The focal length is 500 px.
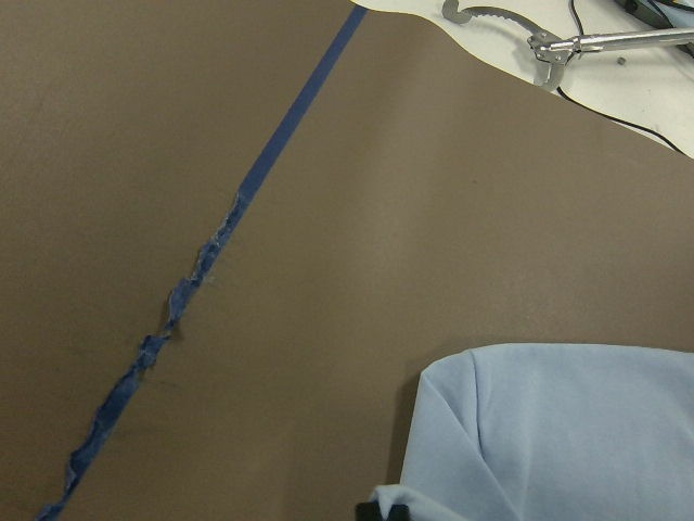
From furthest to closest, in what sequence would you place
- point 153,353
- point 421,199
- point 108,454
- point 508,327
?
1. point 421,199
2. point 508,327
3. point 153,353
4. point 108,454

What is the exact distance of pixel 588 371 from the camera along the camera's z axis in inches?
10.85

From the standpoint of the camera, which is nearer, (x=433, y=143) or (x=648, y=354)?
(x=648, y=354)

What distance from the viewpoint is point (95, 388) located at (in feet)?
0.713

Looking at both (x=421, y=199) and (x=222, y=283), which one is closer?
(x=222, y=283)

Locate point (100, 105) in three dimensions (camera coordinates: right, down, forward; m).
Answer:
(-0.140, -0.089, 0.286)

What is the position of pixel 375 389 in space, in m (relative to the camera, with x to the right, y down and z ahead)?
(0.014, 0.061, 0.245)

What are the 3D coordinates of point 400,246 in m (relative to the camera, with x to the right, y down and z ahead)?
(0.030, -0.009, 0.287)

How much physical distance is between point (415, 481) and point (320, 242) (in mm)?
129

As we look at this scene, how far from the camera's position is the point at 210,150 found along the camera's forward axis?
28.9 cm

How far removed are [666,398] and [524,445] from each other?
0.320 feet

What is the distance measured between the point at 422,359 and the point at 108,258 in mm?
163

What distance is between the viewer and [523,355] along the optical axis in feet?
0.890

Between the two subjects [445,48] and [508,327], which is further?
[445,48]

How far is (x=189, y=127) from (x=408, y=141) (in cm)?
13.5

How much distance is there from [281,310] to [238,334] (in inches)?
0.96

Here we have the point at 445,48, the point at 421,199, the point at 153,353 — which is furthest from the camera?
the point at 445,48

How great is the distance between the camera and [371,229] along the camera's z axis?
0.945 ft

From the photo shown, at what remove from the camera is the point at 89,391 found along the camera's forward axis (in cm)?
21.6

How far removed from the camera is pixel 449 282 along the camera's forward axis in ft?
0.928

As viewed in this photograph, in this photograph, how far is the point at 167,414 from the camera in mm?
219

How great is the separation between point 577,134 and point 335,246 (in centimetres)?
21.4

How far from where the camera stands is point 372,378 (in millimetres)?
247
